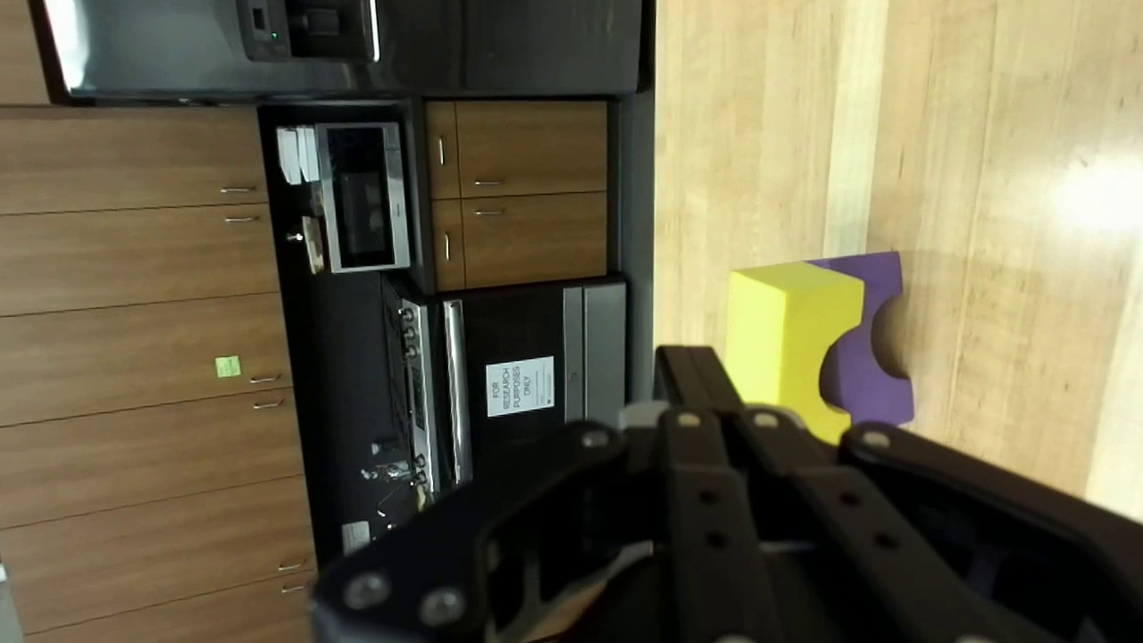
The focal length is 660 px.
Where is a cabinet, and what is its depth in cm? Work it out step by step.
Pixel: (143, 348)
Edge pixels: (135, 306), (145, 406)
Span in the image = √((145 − 135)² + (406 − 306)²) = 100 px
Real span ≈ 38.7 cm
Distance from the camera = focal length × real span ÷ span in the image = 660 × 38.7 ÷ 100 = 255.4 cm
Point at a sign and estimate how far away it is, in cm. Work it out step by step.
Pixel: (520, 387)
Edge pixels: (517, 361), (523, 411)
Span in the image = √((523 − 517)² + (411 − 361)²) = 50 px
Real span ≈ 21.8 cm
Distance from the camera = focal length × real span ÷ span in the image = 660 × 21.8 ÷ 50 = 287.8 cm
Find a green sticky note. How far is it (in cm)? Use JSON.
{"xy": [229, 368], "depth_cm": 256.5}
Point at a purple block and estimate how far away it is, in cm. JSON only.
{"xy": [859, 371], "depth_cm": 27.9}
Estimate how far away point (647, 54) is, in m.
2.463
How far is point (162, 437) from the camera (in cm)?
252.9
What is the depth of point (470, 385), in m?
2.564
